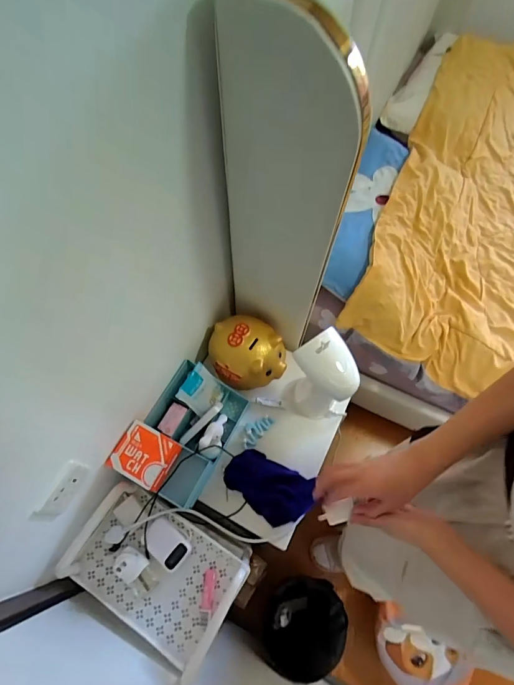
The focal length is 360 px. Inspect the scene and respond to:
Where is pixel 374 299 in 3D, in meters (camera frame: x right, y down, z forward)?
(0.307, -0.111, 0.935)

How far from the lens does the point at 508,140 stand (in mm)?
1197

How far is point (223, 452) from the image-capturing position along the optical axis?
2.812 ft

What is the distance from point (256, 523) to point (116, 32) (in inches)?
34.90

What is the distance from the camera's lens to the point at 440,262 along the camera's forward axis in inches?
41.62

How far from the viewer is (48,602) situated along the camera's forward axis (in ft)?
2.091

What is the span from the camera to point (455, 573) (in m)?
0.408

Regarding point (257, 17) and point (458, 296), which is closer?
point (257, 17)

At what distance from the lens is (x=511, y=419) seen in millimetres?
428

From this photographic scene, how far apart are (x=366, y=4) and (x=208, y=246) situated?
44.1cm

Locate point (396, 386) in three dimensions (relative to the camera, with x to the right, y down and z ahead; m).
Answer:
(0.443, 0.141, 1.133)

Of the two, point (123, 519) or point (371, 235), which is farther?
point (371, 235)

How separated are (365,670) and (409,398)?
2.708 feet

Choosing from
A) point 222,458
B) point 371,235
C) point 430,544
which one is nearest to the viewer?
point 430,544

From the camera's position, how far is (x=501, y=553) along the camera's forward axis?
1.351 ft

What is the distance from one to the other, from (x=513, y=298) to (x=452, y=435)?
79.6 centimetres

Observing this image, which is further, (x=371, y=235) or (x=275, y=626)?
(x=275, y=626)

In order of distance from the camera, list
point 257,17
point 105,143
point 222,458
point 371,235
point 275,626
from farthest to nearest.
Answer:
point 275,626 > point 371,235 > point 222,458 > point 105,143 > point 257,17

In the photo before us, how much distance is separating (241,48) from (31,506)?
816mm

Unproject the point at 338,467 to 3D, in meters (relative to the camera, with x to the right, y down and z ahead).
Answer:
(0.114, 0.175, 0.498)

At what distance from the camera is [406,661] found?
0.954 metres

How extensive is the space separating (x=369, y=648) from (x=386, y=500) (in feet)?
3.253

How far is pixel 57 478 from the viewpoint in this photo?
70.8cm
